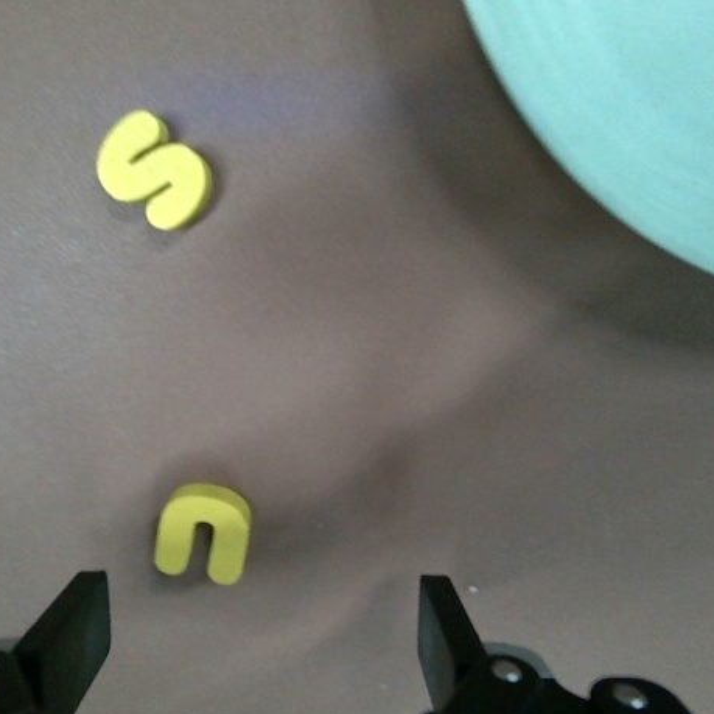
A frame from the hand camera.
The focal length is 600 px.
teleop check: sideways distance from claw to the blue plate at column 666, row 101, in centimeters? right 8.9
